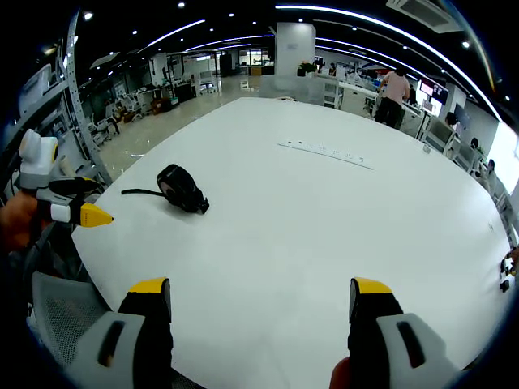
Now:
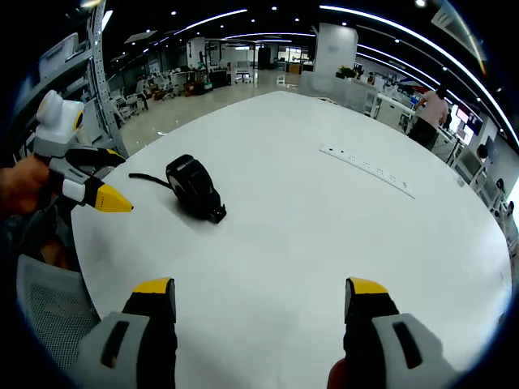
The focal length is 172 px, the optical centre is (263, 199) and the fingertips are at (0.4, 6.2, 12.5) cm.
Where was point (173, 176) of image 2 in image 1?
[164, 182]
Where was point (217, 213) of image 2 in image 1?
[202, 206]
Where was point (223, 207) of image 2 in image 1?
[206, 200]
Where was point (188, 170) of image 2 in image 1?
[175, 175]
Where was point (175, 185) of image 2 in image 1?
[166, 189]
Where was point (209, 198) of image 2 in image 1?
[194, 195]
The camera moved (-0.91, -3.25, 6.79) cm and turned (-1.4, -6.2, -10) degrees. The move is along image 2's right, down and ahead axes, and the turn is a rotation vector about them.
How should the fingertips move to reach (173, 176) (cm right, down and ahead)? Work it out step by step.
Match in image 1: (164, 182)
Lens distortion: too large to triangulate
Estimated depth ≈ 21.9 cm
Right of the camera ≈ -12.8 cm
Down from the camera ≈ -3.4 cm
From the fingertips = (right, down, depth) - fingertips = (-12.8, -3.4, 21.9) - (0.4, 6.2, 12.5) = (-13.2, -9.6, 9.4) cm
Between the fingers? no
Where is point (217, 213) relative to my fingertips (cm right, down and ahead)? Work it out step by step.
Match in image 1: (202, 206)
Lens distortion: small
Corrected for the turn = (202, 206) rotated by (1.4, 6.2, 10) degrees = (222, 193)
Disparity in y = 193 - 213 = -20 px
Pixels from centre = 193 - 199 = -6 px
Depth = (focal length · move down - pixels from centre · move ahead) / disparity = (172 · (-3.25) - (-6) · 6.79) / (-20) = (-559 - (-40.74)) / (-20) = -518.26 / (-20) = 25.9 cm
Right of the camera ≈ -7.1 cm
Down from the camera ≈ 2.2 cm
From the fingertips = (right, down, depth) - fingertips = (-7.1, 2.2, 25.9) - (0.4, 6.2, 12.5) = (-7.5, -4.0, 13.4) cm
Between the fingers? no
